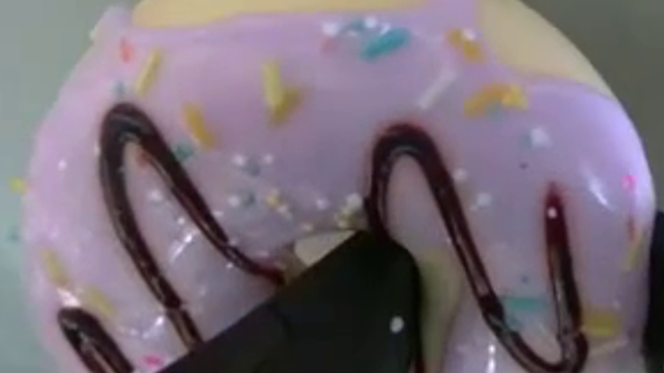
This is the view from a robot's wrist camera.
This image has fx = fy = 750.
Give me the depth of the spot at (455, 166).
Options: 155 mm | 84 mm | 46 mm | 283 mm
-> 84 mm
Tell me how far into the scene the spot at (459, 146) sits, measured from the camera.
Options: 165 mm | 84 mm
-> 84 mm
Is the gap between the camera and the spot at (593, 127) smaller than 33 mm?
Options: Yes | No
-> No
